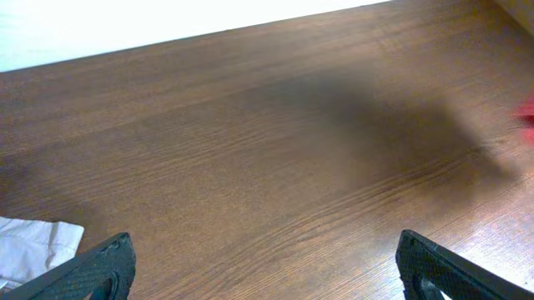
From the fingertips, the distance to the pale cloth located at (39, 242) comes to 34.4 cm.
